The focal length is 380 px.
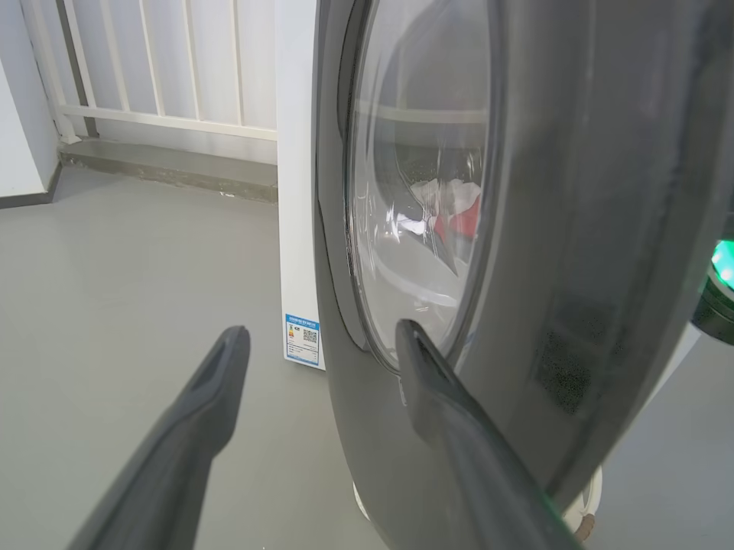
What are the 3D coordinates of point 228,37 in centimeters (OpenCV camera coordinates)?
(-42.3, -72.9, 108.0)

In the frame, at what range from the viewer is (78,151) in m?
1.37

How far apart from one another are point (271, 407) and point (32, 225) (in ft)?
3.50

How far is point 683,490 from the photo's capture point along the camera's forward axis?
1.953ft

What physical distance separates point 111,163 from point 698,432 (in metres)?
1.87

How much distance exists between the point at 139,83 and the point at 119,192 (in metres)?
0.40

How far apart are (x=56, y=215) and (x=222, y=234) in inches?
23.48

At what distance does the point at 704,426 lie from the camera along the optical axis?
71.0 centimetres

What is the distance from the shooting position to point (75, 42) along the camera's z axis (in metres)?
1.17

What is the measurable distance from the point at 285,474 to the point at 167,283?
0.59 meters

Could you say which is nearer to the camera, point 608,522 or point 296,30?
point 296,30

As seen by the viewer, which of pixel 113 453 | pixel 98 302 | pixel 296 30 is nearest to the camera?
pixel 296 30

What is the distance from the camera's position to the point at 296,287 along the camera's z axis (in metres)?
0.61

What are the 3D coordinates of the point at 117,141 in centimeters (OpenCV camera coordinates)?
(-105.7, -56.7, 146.6)

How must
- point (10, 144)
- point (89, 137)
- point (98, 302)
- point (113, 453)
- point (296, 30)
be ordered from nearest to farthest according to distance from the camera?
point (296, 30) < point (113, 453) < point (98, 302) < point (10, 144) < point (89, 137)

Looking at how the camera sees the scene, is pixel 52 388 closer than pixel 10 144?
Yes

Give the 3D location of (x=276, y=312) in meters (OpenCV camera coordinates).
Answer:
(-0.209, 0.087, 0.850)

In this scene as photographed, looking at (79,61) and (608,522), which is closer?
(608,522)

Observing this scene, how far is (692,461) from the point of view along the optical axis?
64.3cm

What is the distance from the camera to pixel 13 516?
16.75 inches

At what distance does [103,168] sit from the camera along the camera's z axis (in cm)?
140.9

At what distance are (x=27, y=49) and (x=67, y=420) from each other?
137.4 cm

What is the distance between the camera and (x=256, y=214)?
1262mm
